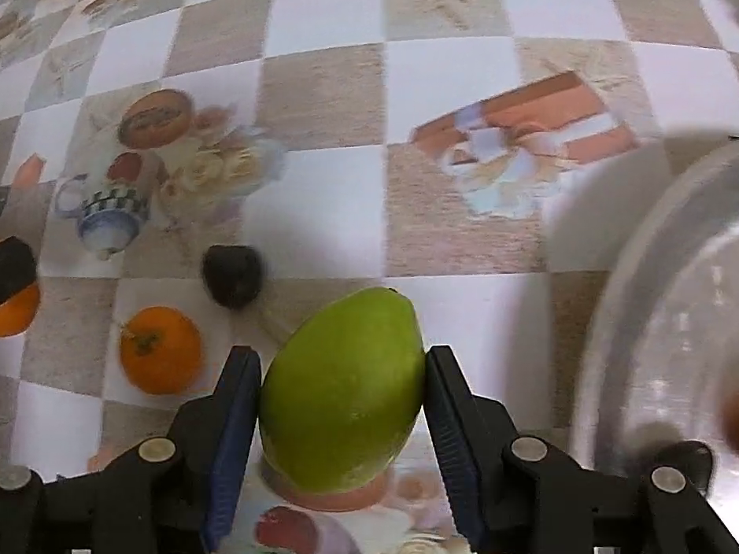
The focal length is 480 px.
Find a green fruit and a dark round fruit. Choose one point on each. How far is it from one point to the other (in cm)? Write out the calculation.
Green fruit: at (340, 396), depth ≈ 9.9 cm
Dark round fruit: at (230, 267), depth ≈ 18.8 cm
Offset in the image plane ≈ 4.8 cm
Depth offset = 18.8 - 9.9 = 8.9 cm
Distance = √(offset in the image plane² + depth offset²) = √(4.8² + 8.9²) = 10.1 cm
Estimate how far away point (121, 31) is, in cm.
29.4
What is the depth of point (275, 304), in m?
0.199
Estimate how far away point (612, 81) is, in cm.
19.7
